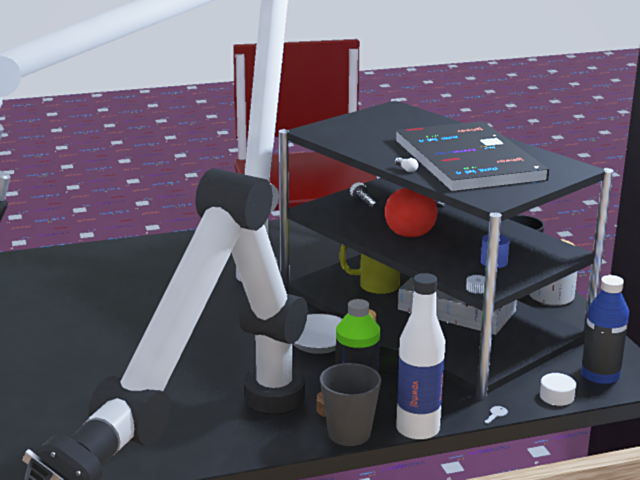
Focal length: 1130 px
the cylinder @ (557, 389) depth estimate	1.6 metres
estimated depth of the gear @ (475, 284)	1.6 metres
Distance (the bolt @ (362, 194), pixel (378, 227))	0.1 metres
